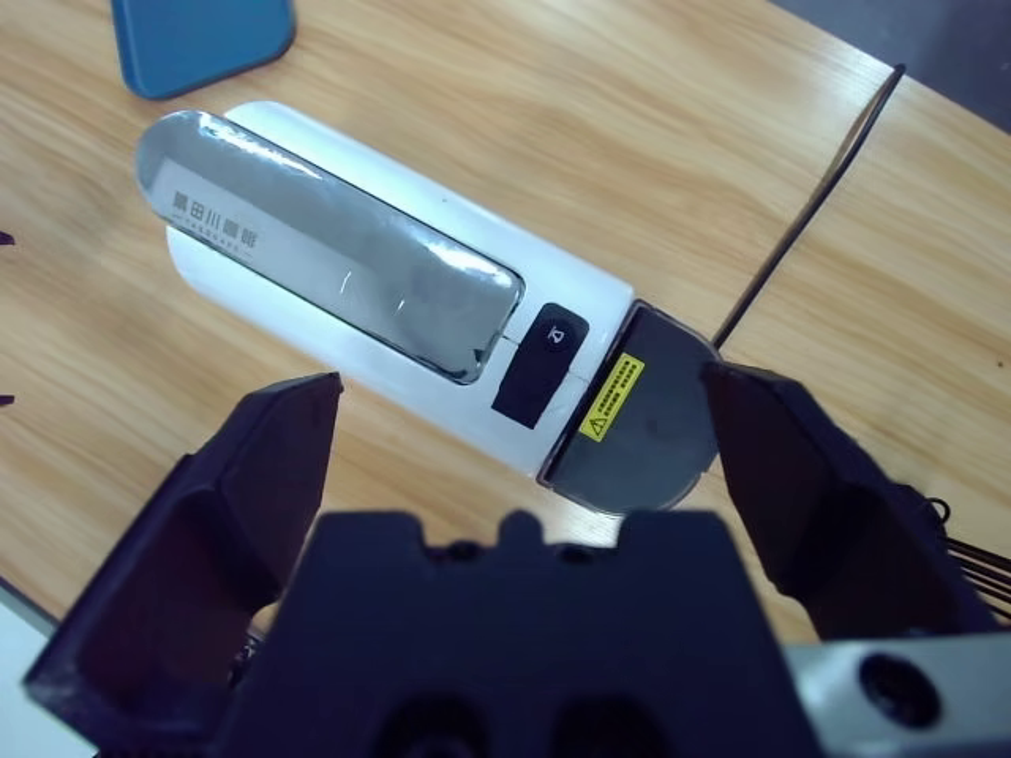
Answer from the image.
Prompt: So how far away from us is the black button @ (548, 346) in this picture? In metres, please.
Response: 0.186 m

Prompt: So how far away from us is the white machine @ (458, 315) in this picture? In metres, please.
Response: 0.186 m

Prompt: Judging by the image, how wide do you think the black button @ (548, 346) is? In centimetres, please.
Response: 2.1 cm

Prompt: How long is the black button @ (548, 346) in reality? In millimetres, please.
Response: 48 mm

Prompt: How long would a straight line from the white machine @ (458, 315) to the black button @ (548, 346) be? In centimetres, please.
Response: 3.8 cm

